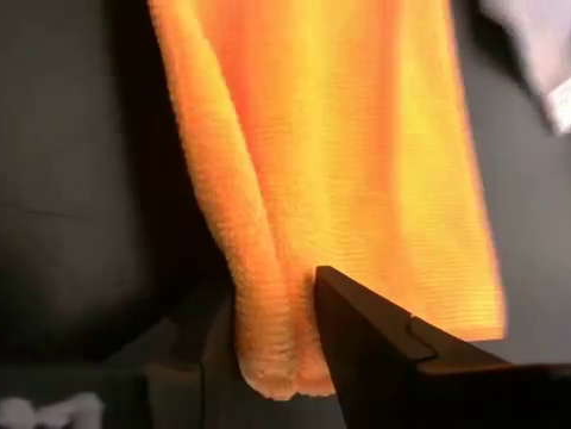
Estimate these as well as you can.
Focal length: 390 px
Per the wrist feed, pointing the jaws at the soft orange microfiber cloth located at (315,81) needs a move up.
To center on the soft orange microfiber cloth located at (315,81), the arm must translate right.
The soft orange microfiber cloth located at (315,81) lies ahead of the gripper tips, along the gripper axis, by four centimetres.
